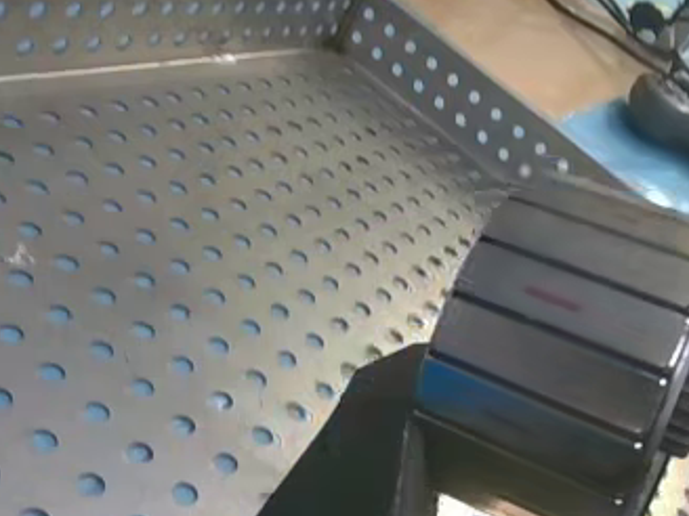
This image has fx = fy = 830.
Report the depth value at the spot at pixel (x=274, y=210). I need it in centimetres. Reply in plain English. The estimated depth of the spot at pixel (x=274, y=210) from the camera is 29.8 cm.
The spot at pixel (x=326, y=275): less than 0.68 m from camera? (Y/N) Y
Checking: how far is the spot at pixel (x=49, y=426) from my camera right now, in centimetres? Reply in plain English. Measured from the camera, the spot at pixel (x=49, y=426) is 18.8 cm away.
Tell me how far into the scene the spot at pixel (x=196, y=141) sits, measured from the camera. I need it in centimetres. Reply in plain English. Along the camera's viewing axis, the spot at pixel (x=196, y=141) is 31.2 cm out.
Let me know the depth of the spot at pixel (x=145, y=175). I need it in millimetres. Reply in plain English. In camera coordinates, the spot at pixel (x=145, y=175) has a depth of 280 mm.
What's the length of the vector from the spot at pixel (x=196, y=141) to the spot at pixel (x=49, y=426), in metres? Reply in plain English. Measured in 3D, the distance from the spot at pixel (x=196, y=141) to the spot at pixel (x=49, y=426) is 0.147 m.
